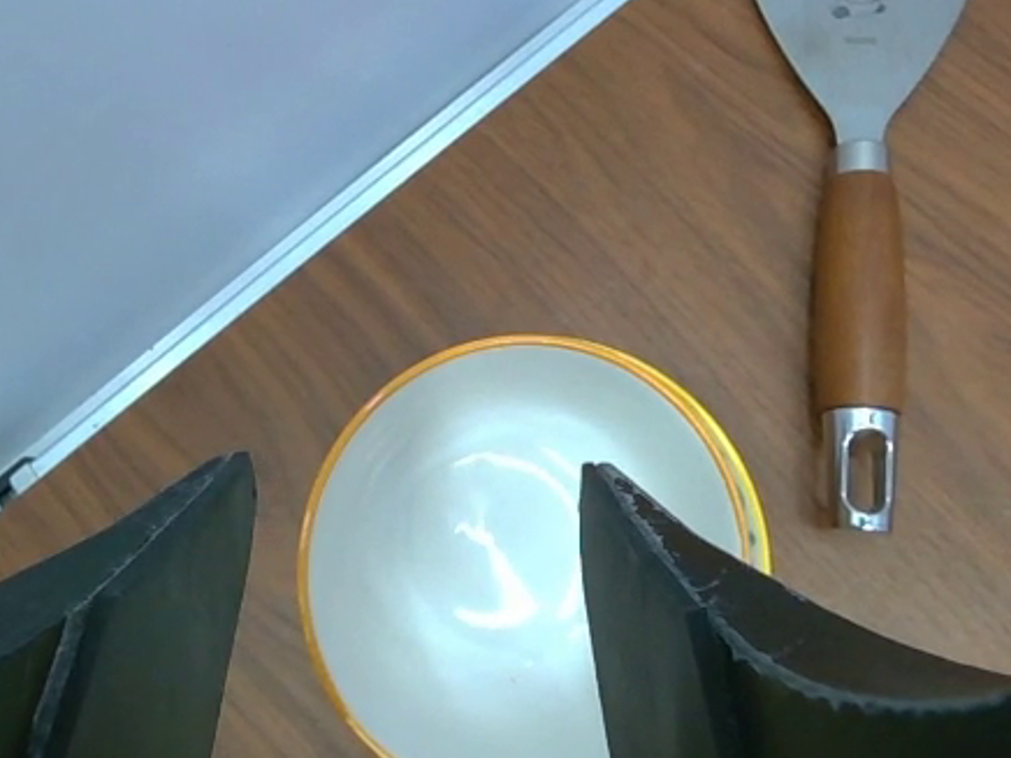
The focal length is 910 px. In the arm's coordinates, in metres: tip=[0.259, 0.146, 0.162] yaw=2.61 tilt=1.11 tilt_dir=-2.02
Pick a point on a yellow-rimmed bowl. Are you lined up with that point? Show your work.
Yellow-rimmed bowl: pixel (439, 557)
Going straight down, the gripper lands at: (487, 527)
Gap right in the image ≈ -0.013 m
Gap up in the image ≈ -0.008 m
Image right, in the arm's axes = (cos(yaw), sin(yaw)) = (cos(2.61), sin(2.61)) = (-0.862, 0.507)
Image up, in the arm's axes = (-sin(yaw), cos(yaw)) = (-0.507, -0.862)
Move = gap right · image right + gap up · image up = -0.013 · (-0.862, 0.507) + (-0.008) · (-0.507, -0.862) = (0.015, 0.000) m
New position = tip + move = (0.259, 0.146) + (0.015, 0.000) = (0.274, 0.146) m
Length of the move = √(0.015² + 0.000²) = 0.015 m
Lined up (within 0.02 m)? 0.015 < 0.02, so yes
